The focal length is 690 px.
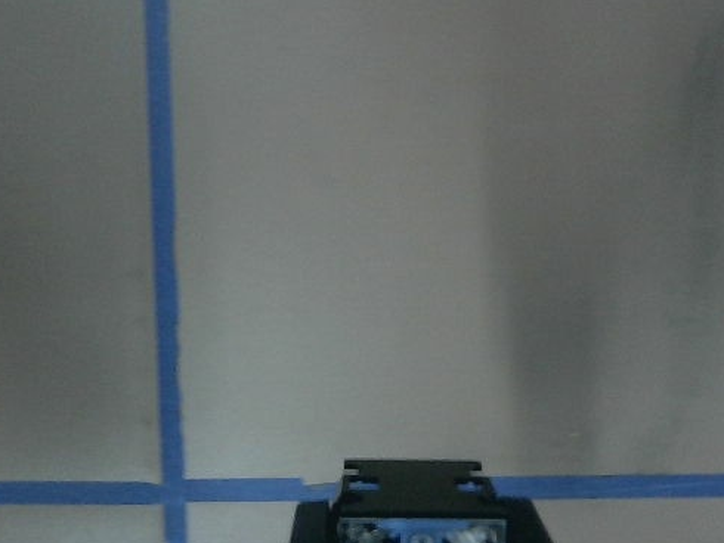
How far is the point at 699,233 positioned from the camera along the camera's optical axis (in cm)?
27.7

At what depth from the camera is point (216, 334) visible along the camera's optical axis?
0.28 m

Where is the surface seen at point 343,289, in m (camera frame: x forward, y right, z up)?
(0.280, -0.008, -0.008)

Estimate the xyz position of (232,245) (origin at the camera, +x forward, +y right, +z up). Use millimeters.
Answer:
(280, -53, 10)

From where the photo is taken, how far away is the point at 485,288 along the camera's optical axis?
279mm

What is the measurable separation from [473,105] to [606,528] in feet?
0.60

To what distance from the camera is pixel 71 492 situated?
0.929 feet

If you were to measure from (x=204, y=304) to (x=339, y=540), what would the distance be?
15.8cm

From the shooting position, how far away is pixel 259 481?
28.2cm

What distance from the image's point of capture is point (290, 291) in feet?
0.92

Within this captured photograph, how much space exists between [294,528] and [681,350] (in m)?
0.20

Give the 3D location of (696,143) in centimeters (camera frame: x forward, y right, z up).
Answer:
(27.7, 13.4, 5.1)

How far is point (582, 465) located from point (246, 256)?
0.16m

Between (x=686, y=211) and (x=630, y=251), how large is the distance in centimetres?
2.7

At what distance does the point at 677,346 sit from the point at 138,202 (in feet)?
0.74

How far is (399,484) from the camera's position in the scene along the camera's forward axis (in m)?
0.15

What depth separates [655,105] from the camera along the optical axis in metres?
0.28

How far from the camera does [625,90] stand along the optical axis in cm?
27.7
